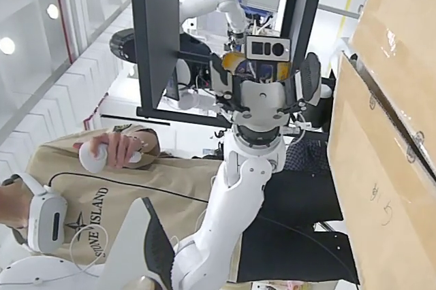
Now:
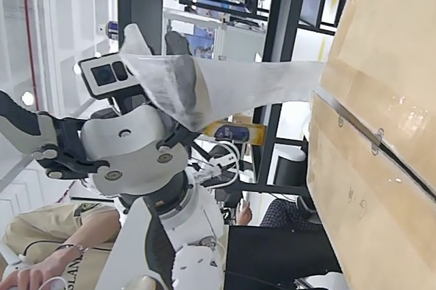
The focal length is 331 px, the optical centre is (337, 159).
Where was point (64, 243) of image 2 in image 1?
[89, 175]
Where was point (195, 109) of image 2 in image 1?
moved
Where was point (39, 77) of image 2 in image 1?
out of view
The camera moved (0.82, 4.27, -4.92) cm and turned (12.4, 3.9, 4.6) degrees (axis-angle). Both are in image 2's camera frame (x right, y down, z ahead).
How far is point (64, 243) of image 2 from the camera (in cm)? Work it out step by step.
In image 1: (89, 175)
Lens distortion: too large to triangulate
Estimated depth ≈ 84.3 cm
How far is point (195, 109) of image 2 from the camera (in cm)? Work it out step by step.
In image 1: it moved, so can't triangulate
Estimated depth ≈ 23.1 cm
